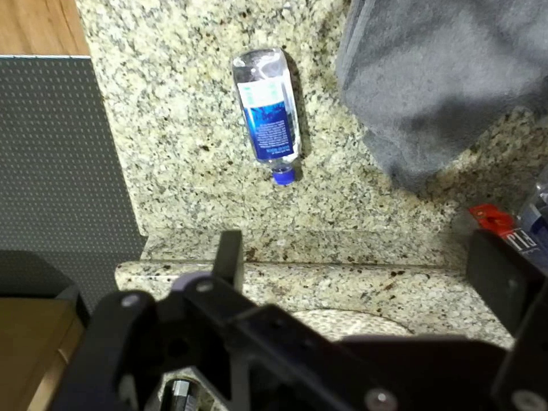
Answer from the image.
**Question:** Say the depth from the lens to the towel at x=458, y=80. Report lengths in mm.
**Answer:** 476 millimeters

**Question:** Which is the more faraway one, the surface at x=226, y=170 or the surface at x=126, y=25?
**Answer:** the surface at x=226, y=170

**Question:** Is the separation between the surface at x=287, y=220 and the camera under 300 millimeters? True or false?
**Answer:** false

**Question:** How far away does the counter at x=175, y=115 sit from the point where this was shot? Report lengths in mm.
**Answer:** 570 millimeters

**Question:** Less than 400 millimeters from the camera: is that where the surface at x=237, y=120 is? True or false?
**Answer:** false

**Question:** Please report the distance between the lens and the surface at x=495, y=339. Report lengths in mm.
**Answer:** 666 millimeters

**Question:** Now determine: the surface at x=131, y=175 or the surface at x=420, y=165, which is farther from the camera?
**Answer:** the surface at x=131, y=175

